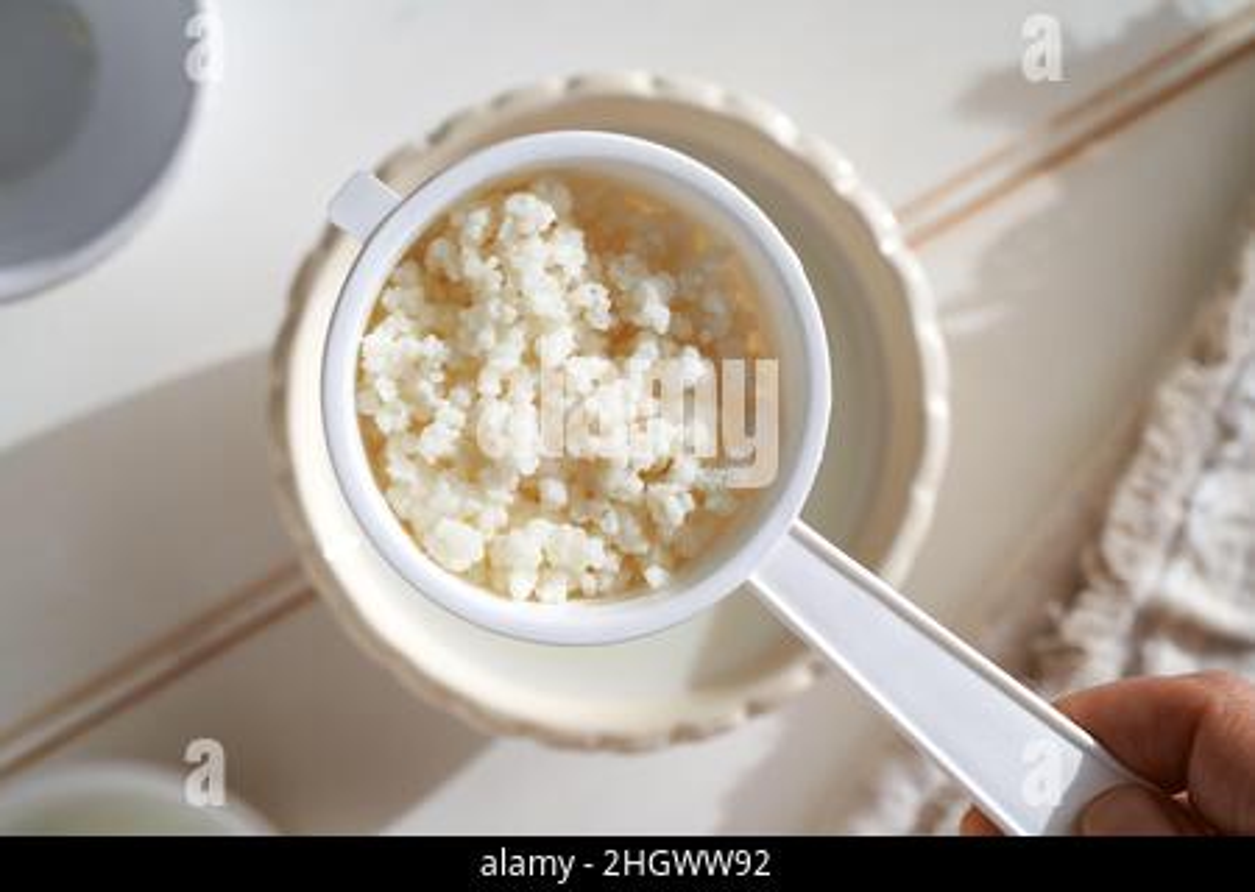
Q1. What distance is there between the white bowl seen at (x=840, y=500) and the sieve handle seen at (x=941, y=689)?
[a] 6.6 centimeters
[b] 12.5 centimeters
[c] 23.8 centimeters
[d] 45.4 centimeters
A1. a

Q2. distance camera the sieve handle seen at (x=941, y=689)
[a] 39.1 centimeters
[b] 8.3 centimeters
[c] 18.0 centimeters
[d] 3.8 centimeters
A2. a

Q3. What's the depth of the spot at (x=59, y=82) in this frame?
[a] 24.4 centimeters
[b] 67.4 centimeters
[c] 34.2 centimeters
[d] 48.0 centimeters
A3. d

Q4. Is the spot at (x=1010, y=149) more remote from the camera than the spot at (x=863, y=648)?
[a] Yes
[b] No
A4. a

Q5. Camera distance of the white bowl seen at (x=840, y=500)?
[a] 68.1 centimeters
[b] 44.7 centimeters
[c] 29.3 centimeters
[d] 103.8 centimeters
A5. b

